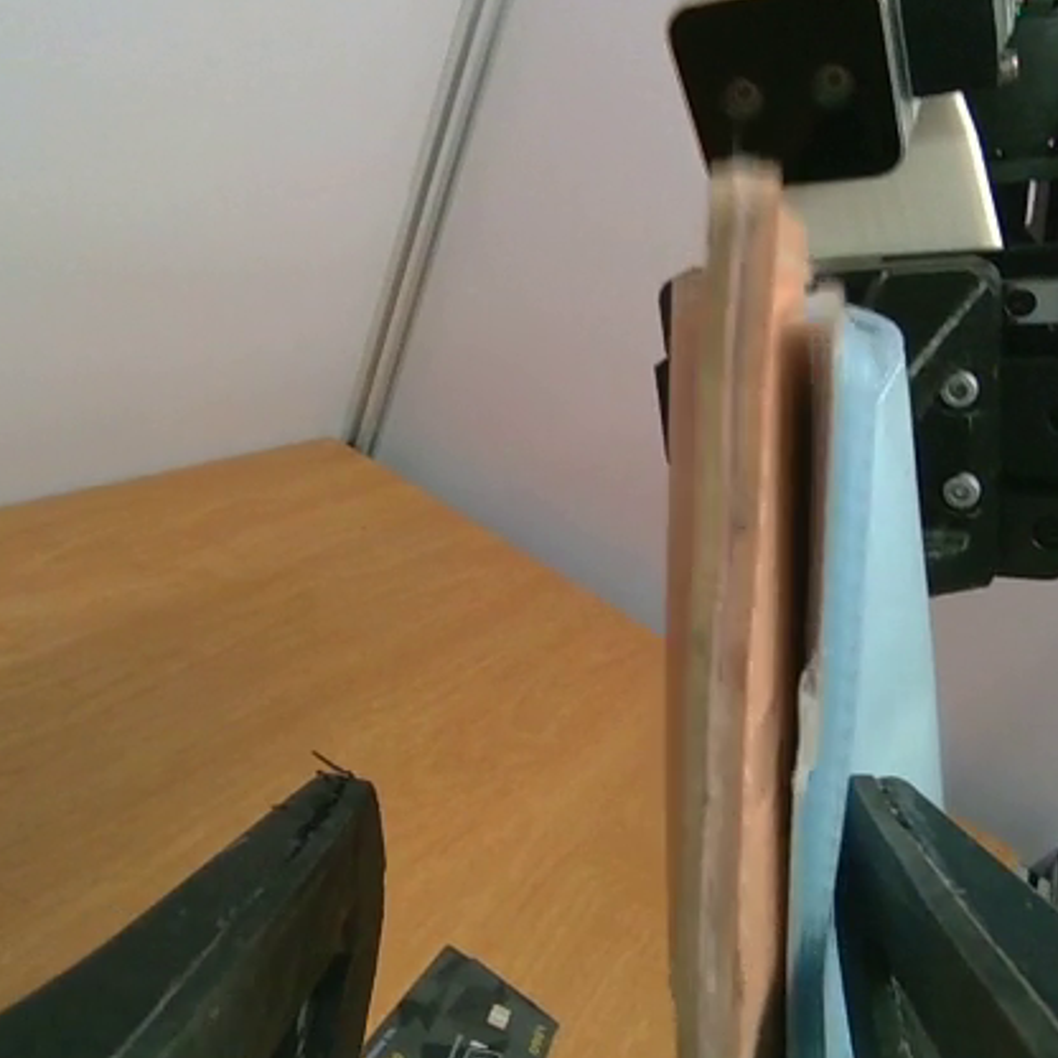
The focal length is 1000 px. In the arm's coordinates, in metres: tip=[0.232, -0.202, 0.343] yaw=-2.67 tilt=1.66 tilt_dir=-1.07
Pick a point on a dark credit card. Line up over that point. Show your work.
Dark credit card: pixel (466, 1033)
Where the gripper would land: (609, 831)
Error right in the picture ≈ 0.041 m, ignoring height (the point only appears left of the landing spot because of the viewpoint)
Error up in the picture ≈ 0.254 m, ignoring height (the point only appears below the landing spot because of the viewpoint)
Picture right, in the arm's axes = (cos(yaw), sin(yaw)) = (cos(-2.67), sin(-2.67)) = (-0.891, -0.454)
Picture up, in the arm's axes = (-sin(yaw), cos(yaw)) = (0.454, -0.891)
Move = error right × picture right + error up × picture up = 0.041 × (-0.891, -0.454) + 0.254 × (0.454, -0.891) = (0.079, -0.245) m
Goal = tip + move = (0.232, -0.202) + (0.079, -0.245) = (0.311, -0.447) m
Length of the move = √(0.079² + (-0.245)²) = 0.257 m
Lined up already (within 0.02 m)? 0.257 ≥ 0.02, so no
